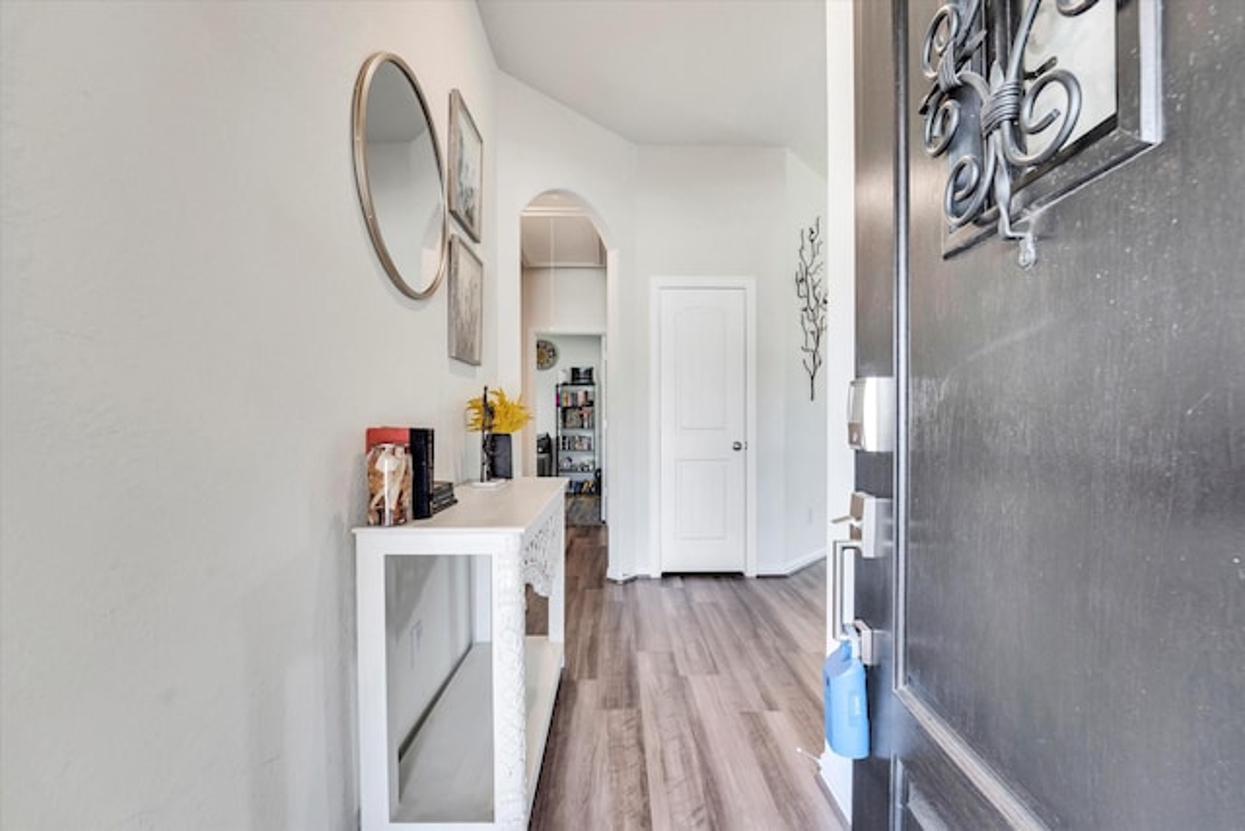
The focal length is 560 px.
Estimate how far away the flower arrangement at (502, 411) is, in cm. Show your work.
Opposite edges: (466, 411), (529, 411)
True size ≈ 25.6 cm
Size in pixels = 529 − 466 = 63 px
Distance from the camera = focal length × true size / size in pixels = 560 × 25.6 / 63 = 227.6 cm
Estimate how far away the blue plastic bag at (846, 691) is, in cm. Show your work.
Opposite edges: (843, 639), (850, 760)
True size ≈ 16.9 cm
Size in pixels = √((850 − 843)² + (760 − 639)²) = 121 px
Distance from the camera = focal length × true size / size in pixels = 560 × 16.9 / 121 = 78.2 cm
